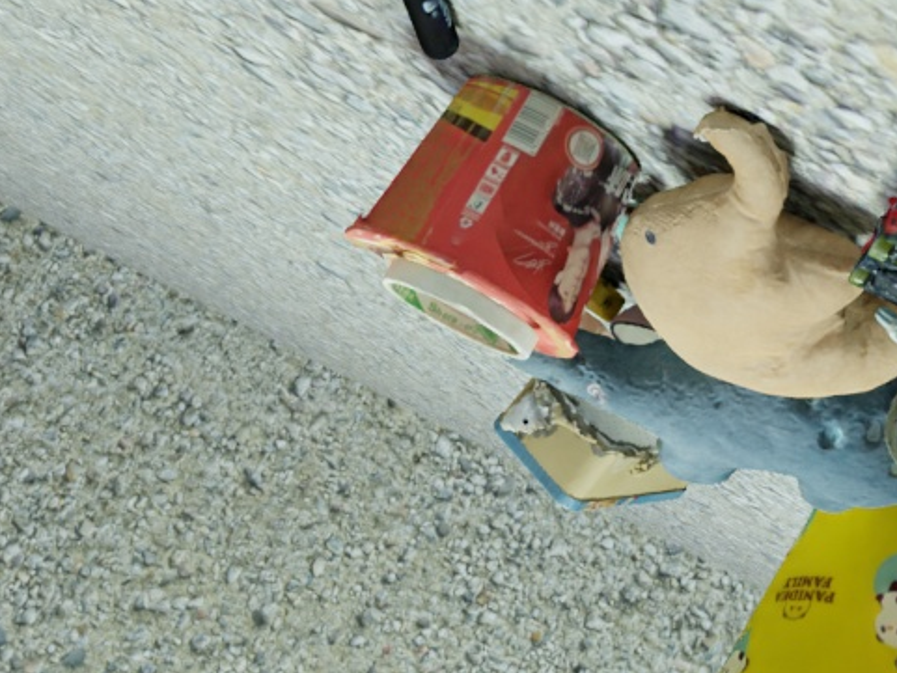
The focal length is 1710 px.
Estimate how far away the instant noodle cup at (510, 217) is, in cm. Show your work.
Edges: (598, 124), (437, 322)
Physical size ≈ 13.7 cm
Apparent size = √((598 - 437)² + (322 - 124)²) = 255 px
Depth = focal length × physical size / apparent size = 1710 × 13.7 / 255 = 91.9 cm
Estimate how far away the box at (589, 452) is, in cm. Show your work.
Edges: (500, 413), (678, 497)
Physical size ≈ 13.3 cm
Apparent size = √((678 - 500)² + (497 - 413)²) = 197 px
Depth = focal length × physical size / apparent size = 1710 × 13.3 / 197 = 115.4 cm
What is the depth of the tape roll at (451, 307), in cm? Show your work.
Edges: (386, 267), (534, 349)
Physical size ≈ 8.8 cm
Apparent size = √((534 - 386)² + (349 - 267)²) = 169 px
Depth = focal length × physical size / apparent size = 1710 × 8.8 / 169 = 89.0 cm
